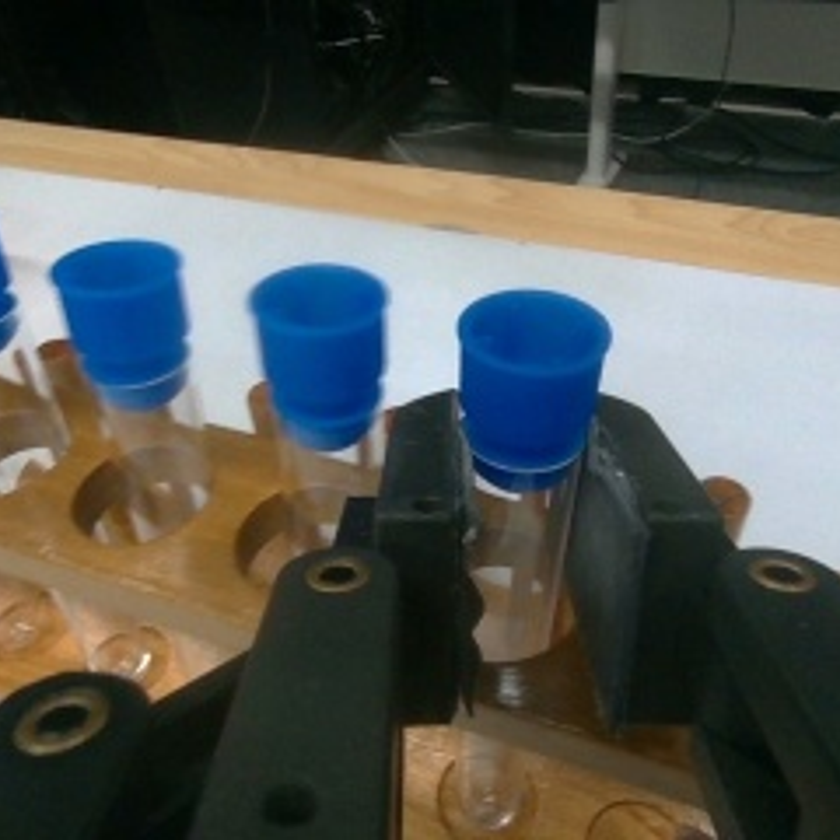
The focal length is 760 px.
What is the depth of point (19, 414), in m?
0.124
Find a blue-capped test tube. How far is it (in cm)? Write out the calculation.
Location: (320, 302)
Opposite edges: (313, 268), (346, 500)
Size in pixels = √((346 - 313)² + (500 - 268)²) = 234 px
Actual size ≈ 2.8 cm
Depth = focal length × actual size / size in pixels = 760 × 2.8 / 234 = 9.1 cm
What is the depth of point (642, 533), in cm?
7.2
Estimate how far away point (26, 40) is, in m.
1.397
